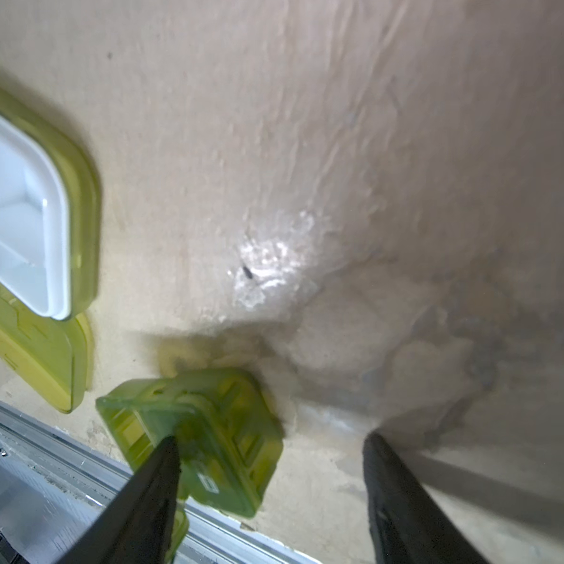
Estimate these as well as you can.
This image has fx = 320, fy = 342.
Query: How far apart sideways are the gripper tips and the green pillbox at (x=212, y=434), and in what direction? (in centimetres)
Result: Approximately 1.8 cm to the left.
